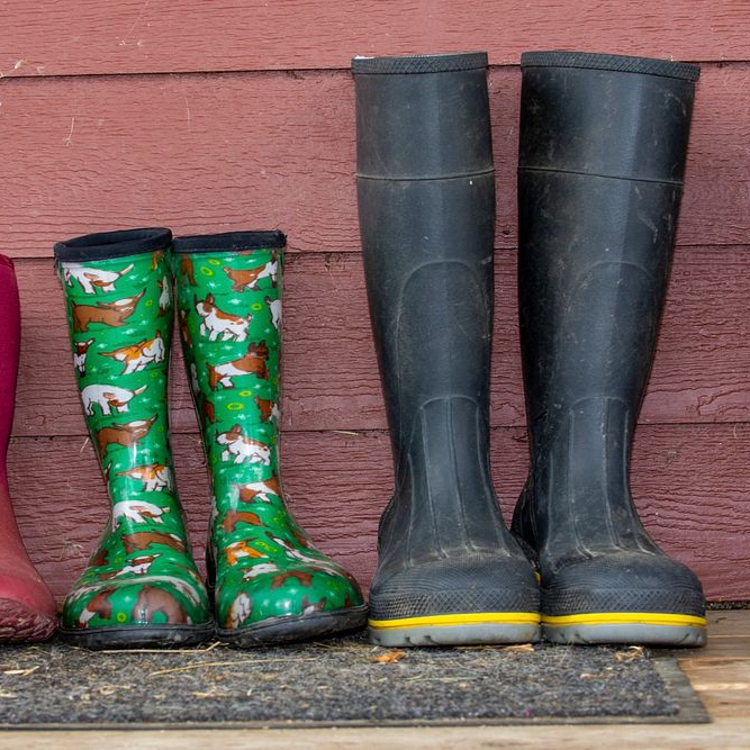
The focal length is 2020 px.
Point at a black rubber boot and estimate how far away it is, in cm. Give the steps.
Location: (434, 354)
Edges: (416, 57), (457, 642)
Apparent size = √((457 - 416)² + (642 - 57)²) = 586 px
Actual size ≈ 38.6 cm
Distance = focal length · actual size / apparent size = 2020 · 38.6 / 586 = 133.1 cm
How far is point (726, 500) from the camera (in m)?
1.507
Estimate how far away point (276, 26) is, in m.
1.485
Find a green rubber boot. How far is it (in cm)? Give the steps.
Location: (128, 445)
Edges: (115, 233), (145, 644)
Apparent size = √((145 - 115)² + (644 - 233)²) = 412 px
Actual size ≈ 27.9 cm
Distance = focal length · actual size / apparent size = 2020 · 27.9 / 412 = 136.8 cm
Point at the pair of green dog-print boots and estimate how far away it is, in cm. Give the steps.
Location: (233, 439)
Edges: (155, 229), (223, 638)
Apparent size = √((223 - 155)² + (638 - 229)²) = 415 px
Actual size ≈ 28.1 cm
Distance = focal length · actual size / apparent size = 2020 · 28.1 / 415 = 136.8 cm
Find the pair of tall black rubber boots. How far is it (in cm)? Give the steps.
Location: (565, 344)
Edges: (524, 56), (524, 636)
Apparent size = 636 - 56 = 580 px
Actual size ≈ 38.3 cm
Distance = focal length · actual size / apparent size = 2020 · 38.3 / 580 = 133.4 cm
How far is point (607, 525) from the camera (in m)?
1.312
